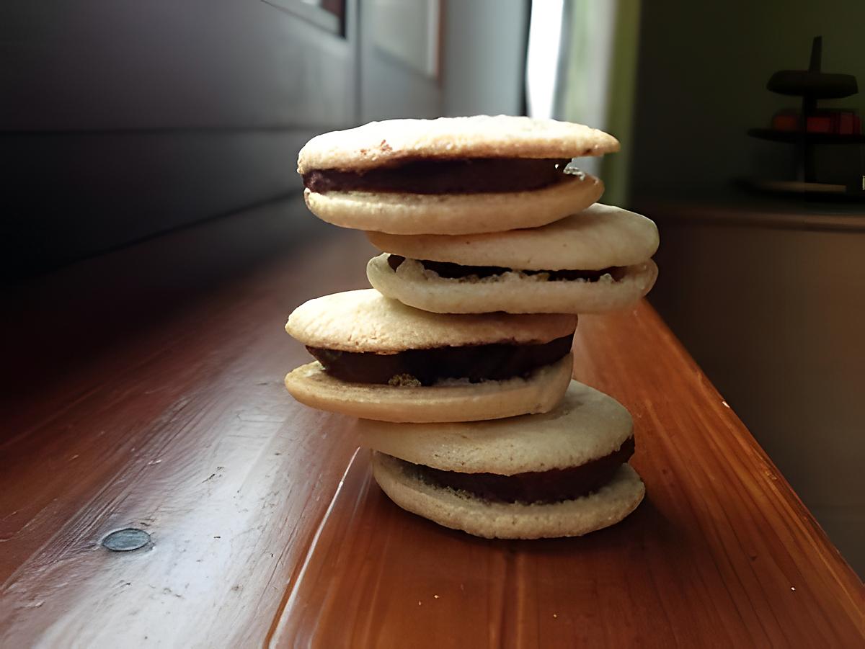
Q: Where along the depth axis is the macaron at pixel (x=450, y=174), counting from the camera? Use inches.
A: 7.7 in
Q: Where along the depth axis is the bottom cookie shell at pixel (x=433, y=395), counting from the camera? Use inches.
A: 8.1 in
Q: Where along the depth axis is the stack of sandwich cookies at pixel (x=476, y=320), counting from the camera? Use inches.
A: 8.2 in
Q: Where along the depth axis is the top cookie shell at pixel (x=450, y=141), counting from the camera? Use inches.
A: 7.5 in
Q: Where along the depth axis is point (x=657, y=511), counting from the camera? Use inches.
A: 8.5 in
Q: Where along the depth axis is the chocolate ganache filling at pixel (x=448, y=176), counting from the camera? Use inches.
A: 7.7 in
